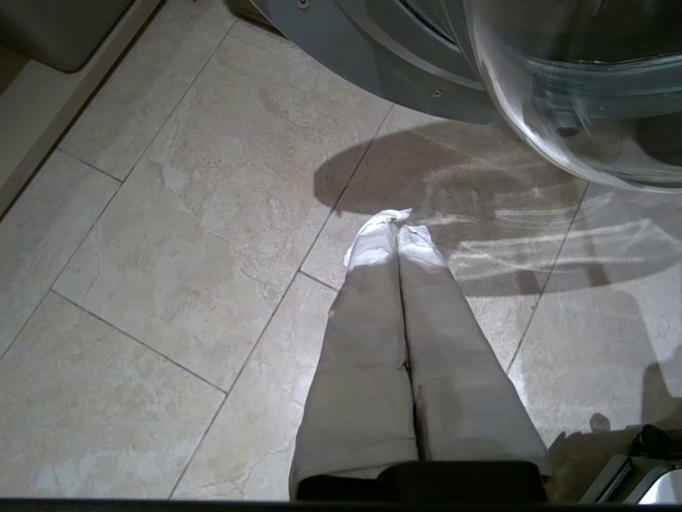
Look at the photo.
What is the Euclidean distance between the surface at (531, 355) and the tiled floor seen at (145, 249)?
The surface at (531, 355) and the tiled floor seen at (145, 249) are 610 millimeters apart.

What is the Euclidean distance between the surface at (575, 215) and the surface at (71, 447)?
The surface at (575, 215) and the surface at (71, 447) are 824 millimeters apart.

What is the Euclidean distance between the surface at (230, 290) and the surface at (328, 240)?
The surface at (230, 290) and the surface at (328, 240) are 168 millimeters apart.

